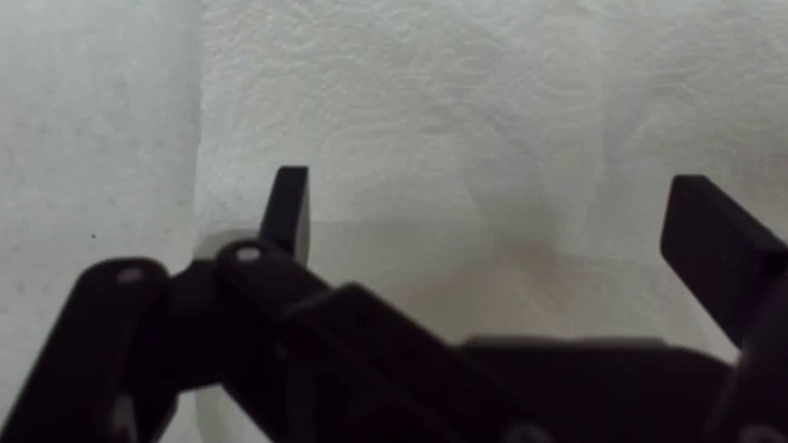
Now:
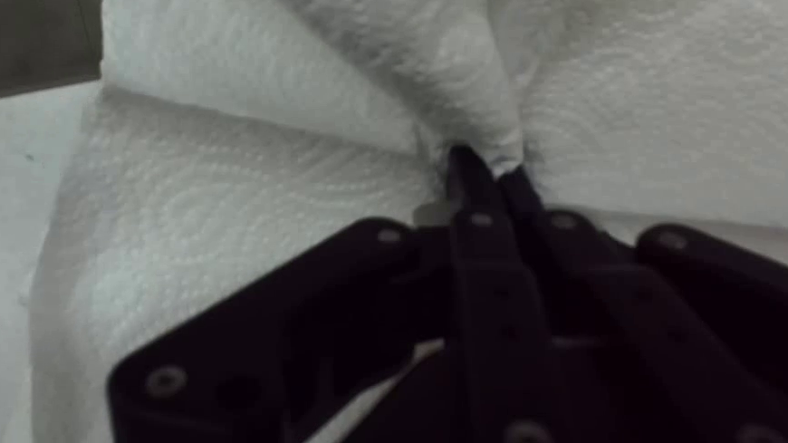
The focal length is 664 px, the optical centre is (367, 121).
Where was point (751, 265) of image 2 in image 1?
on the gripper
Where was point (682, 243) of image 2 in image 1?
on the gripper
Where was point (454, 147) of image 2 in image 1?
moved
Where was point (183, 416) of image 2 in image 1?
on the gripper
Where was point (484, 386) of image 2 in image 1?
on the gripper
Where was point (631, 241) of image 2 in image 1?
moved
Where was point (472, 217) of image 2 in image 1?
on the gripper
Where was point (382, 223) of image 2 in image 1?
on the gripper
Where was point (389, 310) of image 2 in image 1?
on the gripper
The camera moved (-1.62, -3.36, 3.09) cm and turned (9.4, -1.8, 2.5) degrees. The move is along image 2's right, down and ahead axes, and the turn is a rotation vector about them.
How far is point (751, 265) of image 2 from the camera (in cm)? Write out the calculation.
In image 1: it moves with the camera, so can't triangulate
Depth by eye ≈ 11.4 cm
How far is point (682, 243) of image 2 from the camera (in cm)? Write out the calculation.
In image 1: it moves with the camera, so can't triangulate
Depth by eye ≈ 11.9 cm
